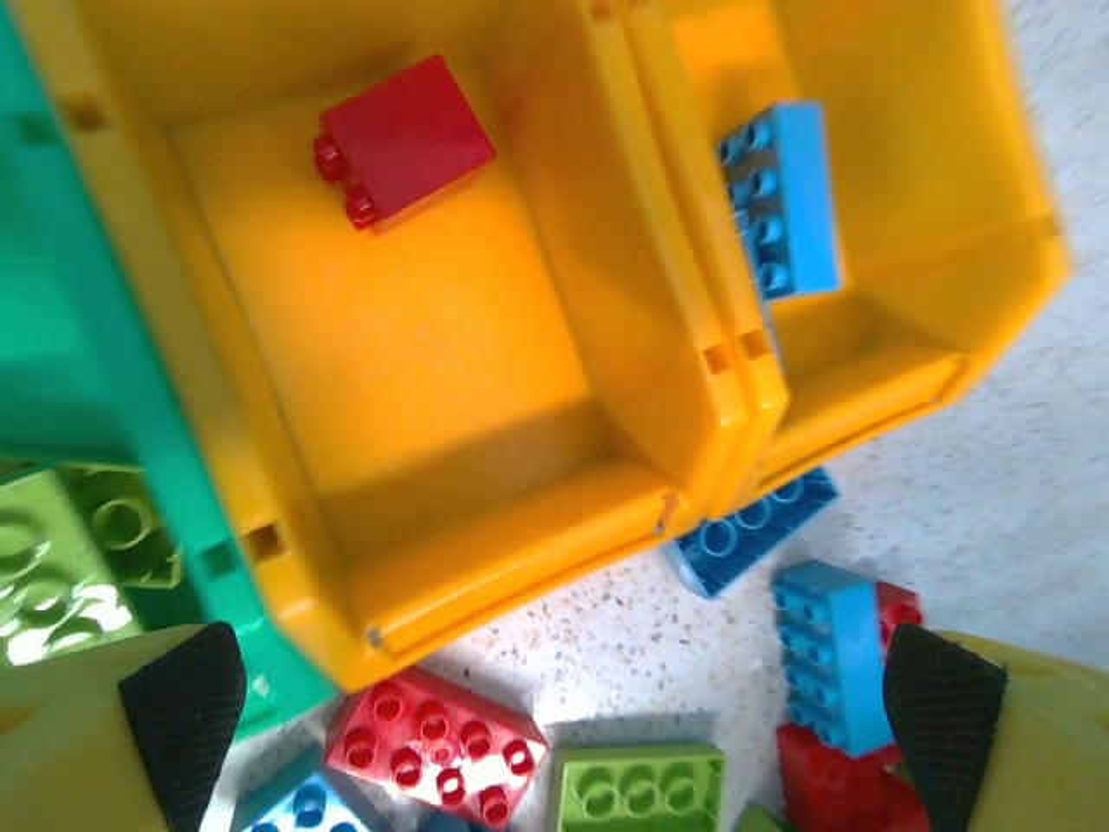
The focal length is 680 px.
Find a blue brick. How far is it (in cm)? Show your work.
Location: (780, 200)
Opposite edges: (768, 109), (791, 295)
Apparent span = sqrt((791 - 768)**2 + (295 - 109)**2) = 187 px
Physical span ~ 6.2 cm
Distance = focal length * physical span / apparent span = 680 * 6.2 / 187 = 22.5 cm
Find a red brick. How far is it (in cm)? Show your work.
Location: (434, 749)
Opposite edges: (343, 704), (529, 784)
Apparent span = sqrt((529 - 343)**2 + (784 - 704)**2) = 202 px
Physical span ~ 6.6 cm
Distance = focal length * physical span / apparent span = 680 * 6.6 / 202 = 22.2 cm
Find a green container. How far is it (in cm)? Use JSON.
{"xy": [104, 347], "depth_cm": 12.9}
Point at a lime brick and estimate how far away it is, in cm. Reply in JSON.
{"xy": [642, 789], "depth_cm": 24.4}
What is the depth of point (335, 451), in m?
0.212
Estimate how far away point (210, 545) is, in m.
0.135
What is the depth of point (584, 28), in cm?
15.6
